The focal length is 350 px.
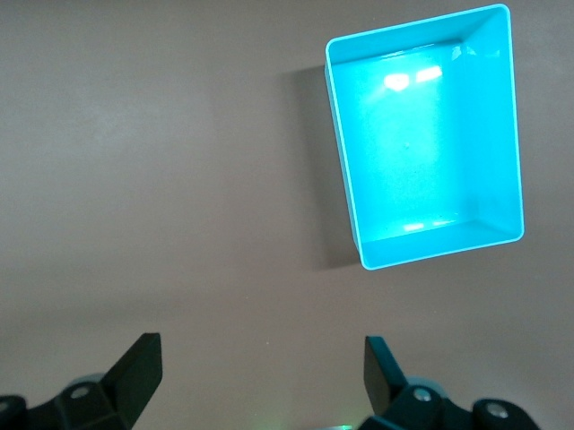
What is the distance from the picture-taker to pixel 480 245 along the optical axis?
1.692 feet

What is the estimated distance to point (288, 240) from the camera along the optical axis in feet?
1.990

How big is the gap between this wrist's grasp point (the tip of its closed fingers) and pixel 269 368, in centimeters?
54.1

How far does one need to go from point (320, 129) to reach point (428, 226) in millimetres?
252

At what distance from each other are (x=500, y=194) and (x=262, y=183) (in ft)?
1.245

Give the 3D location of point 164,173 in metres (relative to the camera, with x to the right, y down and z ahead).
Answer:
(-0.208, -0.072, 0.579)

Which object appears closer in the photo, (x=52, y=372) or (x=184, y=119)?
(x=184, y=119)

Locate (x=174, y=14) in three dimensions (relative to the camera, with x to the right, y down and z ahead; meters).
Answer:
(-0.177, -0.312, 0.531)

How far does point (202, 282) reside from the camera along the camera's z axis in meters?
0.618

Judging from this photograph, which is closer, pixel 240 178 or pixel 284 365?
pixel 240 178

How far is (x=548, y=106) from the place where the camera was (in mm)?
569

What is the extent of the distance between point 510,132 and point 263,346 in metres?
0.535

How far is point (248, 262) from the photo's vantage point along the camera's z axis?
0.613 meters

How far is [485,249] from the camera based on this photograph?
0.616 m

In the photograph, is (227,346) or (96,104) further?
(227,346)

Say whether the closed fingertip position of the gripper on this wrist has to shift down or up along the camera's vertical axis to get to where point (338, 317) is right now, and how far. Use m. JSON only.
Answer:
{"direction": "down", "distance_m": 0.126}

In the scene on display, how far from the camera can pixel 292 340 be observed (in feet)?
2.112

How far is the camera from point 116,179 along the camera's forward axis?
1.899ft

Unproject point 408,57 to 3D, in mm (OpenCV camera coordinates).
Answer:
(190, -253, 550)

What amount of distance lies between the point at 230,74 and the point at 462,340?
2.071 feet

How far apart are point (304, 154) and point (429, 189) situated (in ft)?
0.729

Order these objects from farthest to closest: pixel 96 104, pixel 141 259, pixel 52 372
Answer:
1. pixel 52 372
2. pixel 141 259
3. pixel 96 104

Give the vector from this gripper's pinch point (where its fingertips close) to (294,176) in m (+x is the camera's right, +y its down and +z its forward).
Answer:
(0.020, -0.126, 0.421)

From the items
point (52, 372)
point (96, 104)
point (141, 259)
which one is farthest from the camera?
point (52, 372)

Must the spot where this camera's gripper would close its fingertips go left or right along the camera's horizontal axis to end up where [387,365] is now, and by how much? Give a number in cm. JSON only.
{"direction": "right", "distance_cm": 4.5}

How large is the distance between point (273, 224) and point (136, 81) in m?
0.318

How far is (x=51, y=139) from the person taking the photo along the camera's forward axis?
1.850 feet
